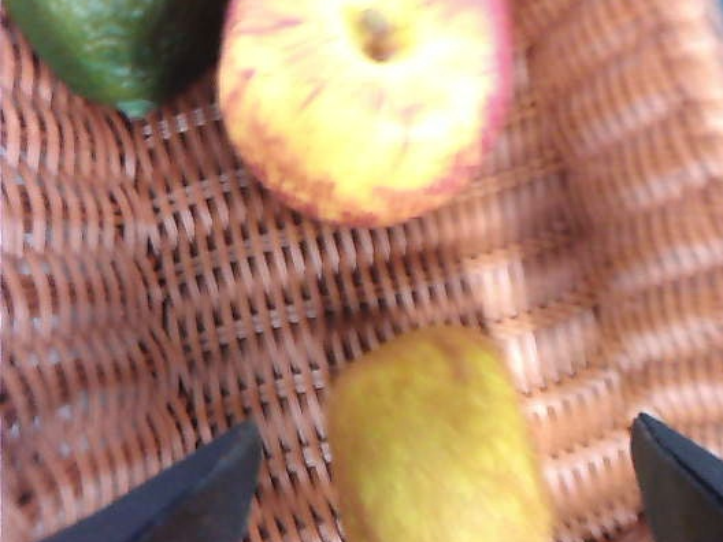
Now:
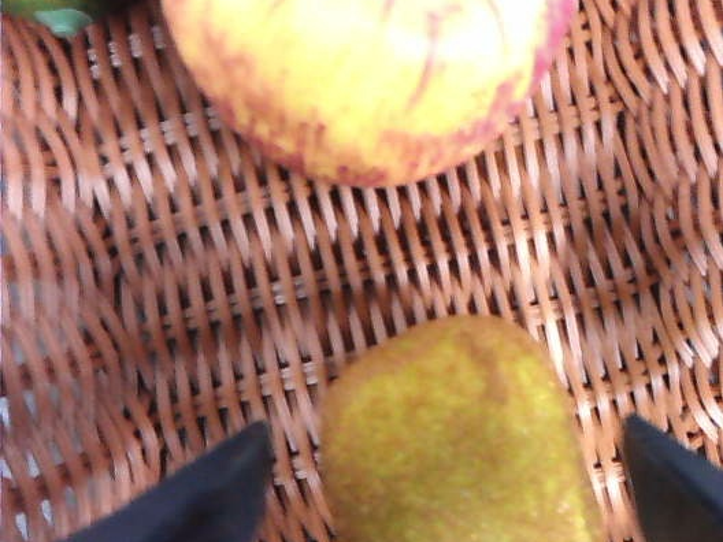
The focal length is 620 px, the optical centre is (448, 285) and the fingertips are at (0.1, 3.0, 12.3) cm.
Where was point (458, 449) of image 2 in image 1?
[433, 419]
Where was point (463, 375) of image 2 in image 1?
[436, 364]
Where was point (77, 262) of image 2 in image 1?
[135, 288]
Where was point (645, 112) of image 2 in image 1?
[581, 169]
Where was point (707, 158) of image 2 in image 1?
[627, 204]
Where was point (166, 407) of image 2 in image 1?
[201, 406]
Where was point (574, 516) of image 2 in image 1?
[523, 474]
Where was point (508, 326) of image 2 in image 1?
[473, 332]
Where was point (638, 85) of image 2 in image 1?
[575, 148]
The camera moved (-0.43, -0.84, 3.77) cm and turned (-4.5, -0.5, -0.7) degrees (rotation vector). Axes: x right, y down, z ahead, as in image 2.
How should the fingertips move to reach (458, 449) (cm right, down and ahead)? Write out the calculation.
Match in image 1: (433, 419)
Lens distortion: small
With the camera's turn undone = (433, 419) rotated by (4.5, 0.5, 0.7) degrees = (437, 369)
Disparity in y = 369 − 449 = -80 px
Pixels from centre = 369 − 285 = 84 px
Depth = (focal length × move down − pixels from centre × move ahead) / disparity = (620 × (-0.84) − 84 × 3.77) / (-80) = (-520.8 − 316.68) / (-80) = -837.48 / (-80) = 10.5 cm
Right of the camera = (x − centre x) × depth / focal length = (458 − 448) × 10.5 / 620 = 0.2 cm
Down from the camera = (y − centre y) × depth / focal length = (449 − 285) × 10.5 / 620 = 2.8 cm
Offset = (right, down, depth) − fingertips = (0.2, 2.8, 10.5) − (0.1, 3.0, 12.3) = (0.1, -0.2, -1.8) cm
If I closed now, would that point be between the fingertips? yes
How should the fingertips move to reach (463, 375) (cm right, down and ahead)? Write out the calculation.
Match in image 1: (436, 364)
Lens distortion: small
With the camera's turn undone = (436, 364) rotated by (4.5, 0.5, 0.7) degrees = (441, 315)
Disparity in y = 315 − 375 = -60 px
Pixels from centre = 315 − 285 = 30 px
Depth = (focal length × move down − pixels from centre × move ahead) / disparity = (620 × (-0.84) − 30 × 3.77) / (-60) = (-520.8 − 113.1) / (-60) = -633.9 / (-60) = 10.6 cm
Right of the camera = (x − centre x) × depth / focal length = (463 − 448) × 10.6 / 620 = 0.3 cm
Down from the camera = (y − centre y) × depth / focal length = (375 − 285) × 10.6 / 620 = 1.5 cm
Offset = (right, down, depth) − fingertips = (0.3, 1.5, 10.6) − (0.1, 3.0, 12.3) = (0.2, -1.5, -1.7) cm
If I closed now, would that point be between the fingertips? no
